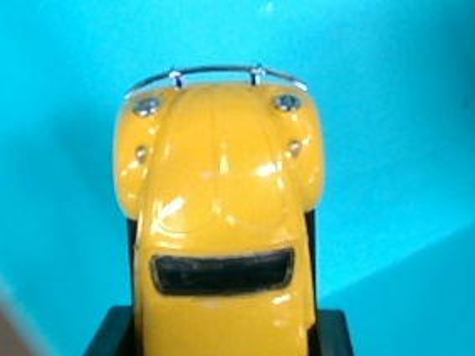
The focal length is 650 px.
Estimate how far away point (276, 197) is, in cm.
14.3
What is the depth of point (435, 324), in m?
0.299
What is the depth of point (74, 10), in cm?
28.2
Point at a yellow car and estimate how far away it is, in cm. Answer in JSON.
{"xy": [222, 277], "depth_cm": 13.9}
